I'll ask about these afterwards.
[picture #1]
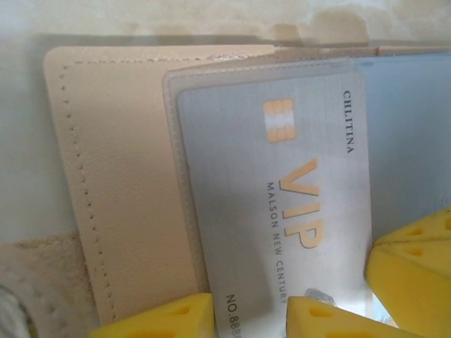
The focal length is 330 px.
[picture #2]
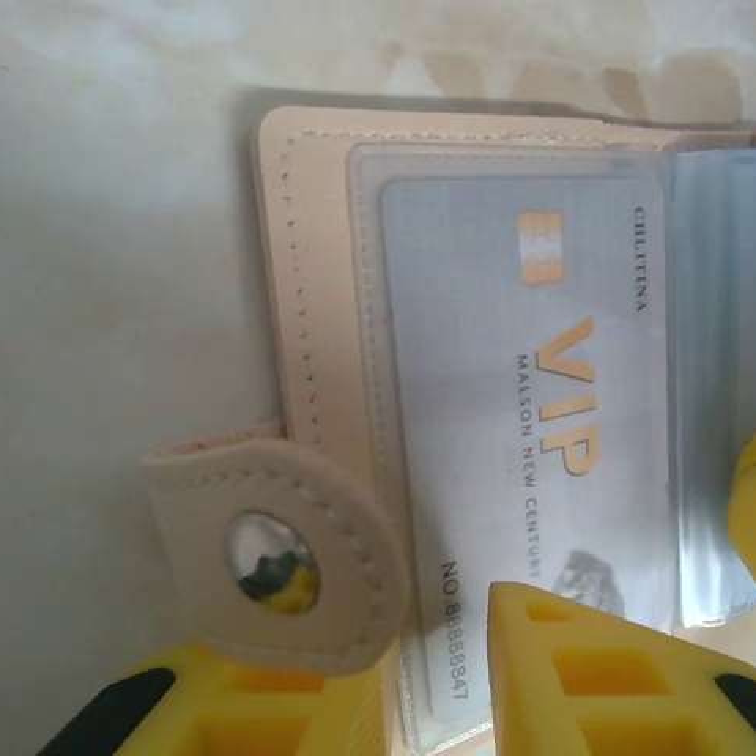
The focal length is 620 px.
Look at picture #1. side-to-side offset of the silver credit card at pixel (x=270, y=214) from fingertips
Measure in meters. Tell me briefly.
Looks like 0.006 m right.
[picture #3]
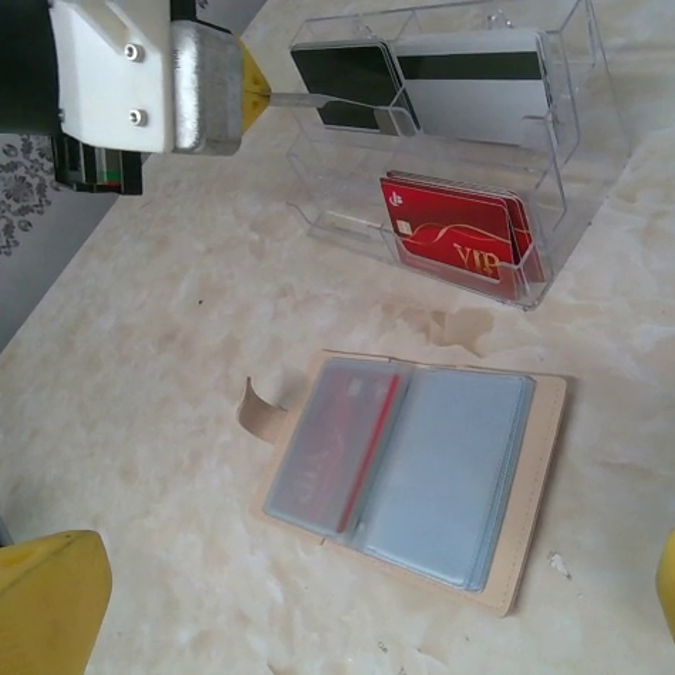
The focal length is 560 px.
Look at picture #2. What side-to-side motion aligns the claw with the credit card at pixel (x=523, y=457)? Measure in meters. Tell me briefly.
0.013 m right.
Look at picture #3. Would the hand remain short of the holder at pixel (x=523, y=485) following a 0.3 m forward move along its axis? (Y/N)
N
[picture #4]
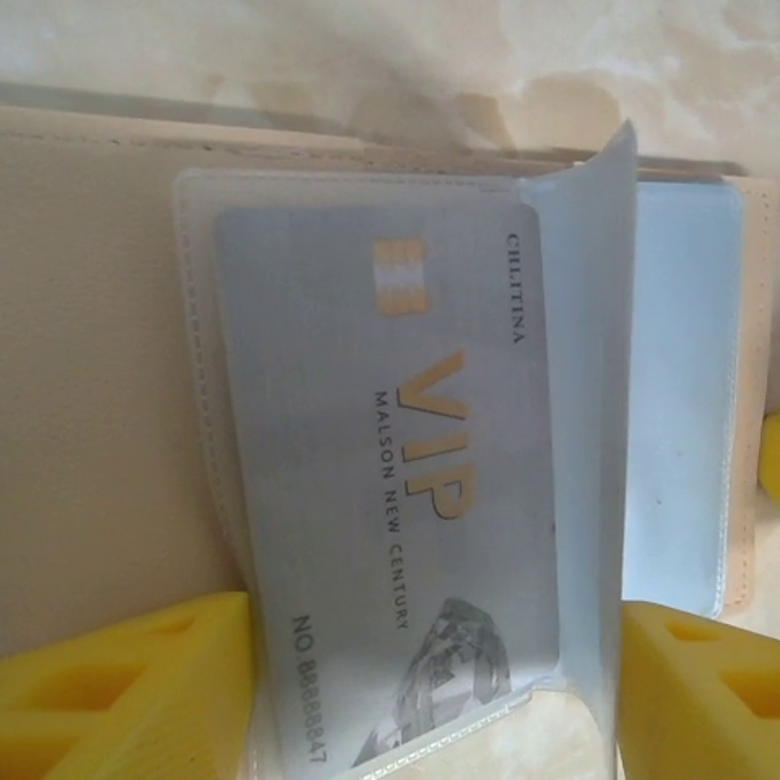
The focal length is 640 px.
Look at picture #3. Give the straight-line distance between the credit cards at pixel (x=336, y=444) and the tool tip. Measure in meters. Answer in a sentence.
It measures 0.205 m.
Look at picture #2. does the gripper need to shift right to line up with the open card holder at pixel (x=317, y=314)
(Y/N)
N
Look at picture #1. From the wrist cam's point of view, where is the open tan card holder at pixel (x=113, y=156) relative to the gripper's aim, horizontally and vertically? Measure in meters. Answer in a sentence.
Shift 0.035 m left and 0.044 m up.
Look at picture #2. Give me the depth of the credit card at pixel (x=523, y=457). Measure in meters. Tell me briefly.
Somewhere near 0.100 m.
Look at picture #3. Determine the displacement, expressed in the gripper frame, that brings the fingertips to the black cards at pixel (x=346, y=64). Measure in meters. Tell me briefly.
Estimate: 0.020 m left, 0.080 m up and 0.289 m forward.
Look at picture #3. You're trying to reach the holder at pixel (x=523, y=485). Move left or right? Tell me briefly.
The holder at pixel (x=523, y=485)? right.
